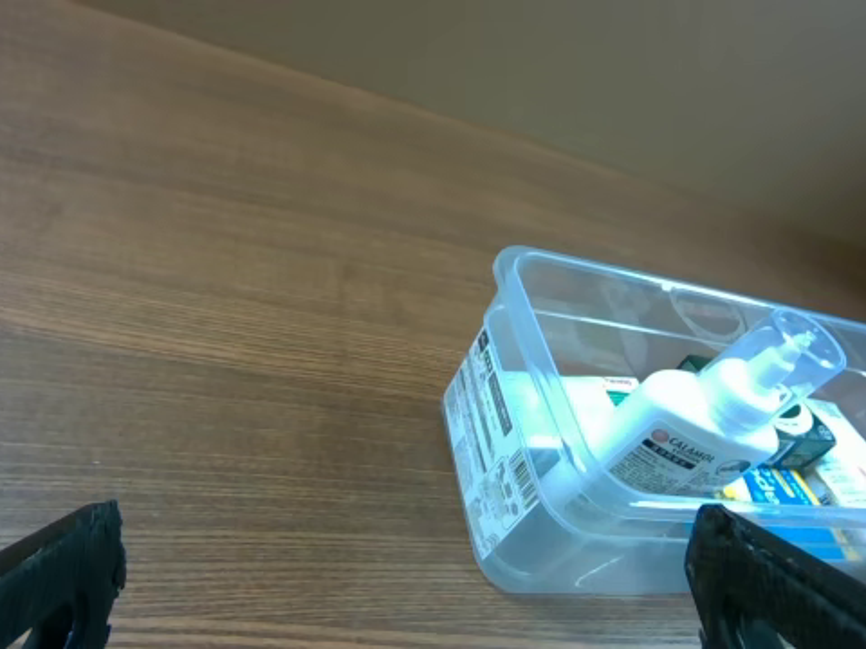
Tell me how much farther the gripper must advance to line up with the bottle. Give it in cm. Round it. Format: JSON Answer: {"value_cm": 11}
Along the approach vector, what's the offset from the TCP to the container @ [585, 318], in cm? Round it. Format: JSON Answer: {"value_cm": 20}
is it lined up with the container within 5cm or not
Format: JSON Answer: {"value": false}
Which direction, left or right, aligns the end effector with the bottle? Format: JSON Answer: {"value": "right"}
